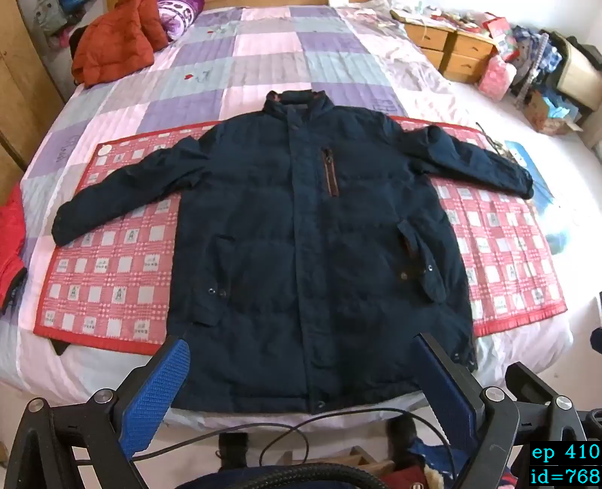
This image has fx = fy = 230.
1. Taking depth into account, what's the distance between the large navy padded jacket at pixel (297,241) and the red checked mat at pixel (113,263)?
42.8 centimeters
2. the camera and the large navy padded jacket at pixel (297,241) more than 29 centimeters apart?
yes
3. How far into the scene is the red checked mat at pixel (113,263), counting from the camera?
44.9 centimeters
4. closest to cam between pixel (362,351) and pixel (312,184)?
pixel (362,351)
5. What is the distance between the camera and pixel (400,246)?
43.4 centimeters
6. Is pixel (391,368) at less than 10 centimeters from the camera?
no
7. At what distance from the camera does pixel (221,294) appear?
41.1 centimeters
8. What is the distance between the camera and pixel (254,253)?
43.6 centimeters
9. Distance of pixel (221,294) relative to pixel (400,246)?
34.0 centimeters
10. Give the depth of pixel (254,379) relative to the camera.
35.9 centimeters
